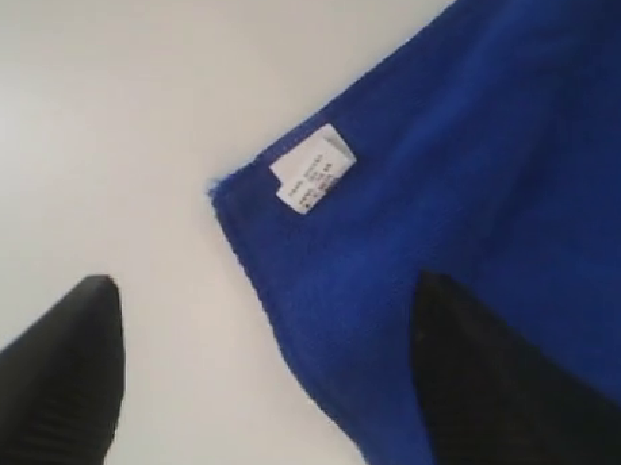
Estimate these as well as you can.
Q1. Need to know how long the white care label is before moving on.
(A) 5.2 cm (B) 3.5 cm
A1. B

Q2. Say how far the blue towel near (518,139) is from the white care label near (307,173).
(A) 2.3 cm (B) 1.2 cm (C) 4.3 cm (D) 7.9 cm
A2. D

Q3. Give me the width of the white care label, please.
A3. 2.2 cm

